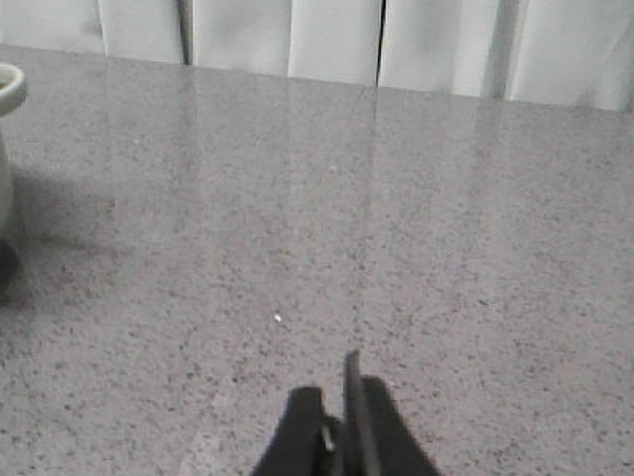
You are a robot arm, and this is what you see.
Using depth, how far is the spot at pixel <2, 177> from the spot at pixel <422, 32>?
Roughly 0.444 m
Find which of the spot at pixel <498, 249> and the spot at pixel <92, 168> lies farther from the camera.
The spot at pixel <92, 168>
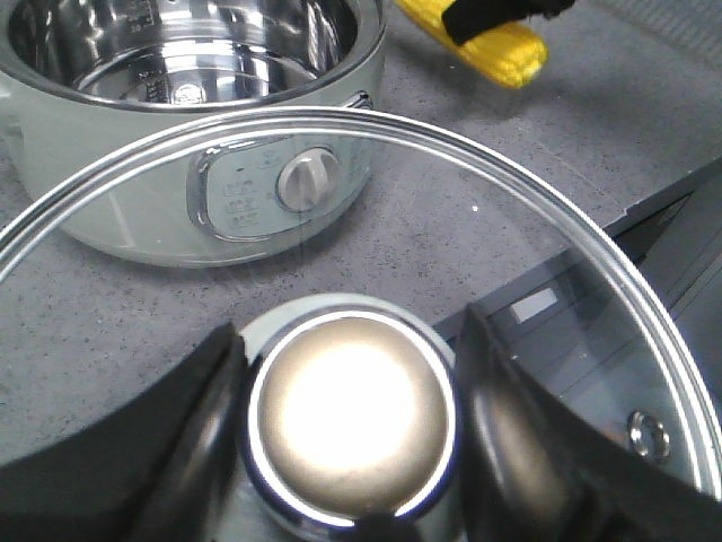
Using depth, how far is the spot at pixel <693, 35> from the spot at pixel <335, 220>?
Roughly 0.546 m
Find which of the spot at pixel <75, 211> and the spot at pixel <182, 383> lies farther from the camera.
The spot at pixel <75, 211>
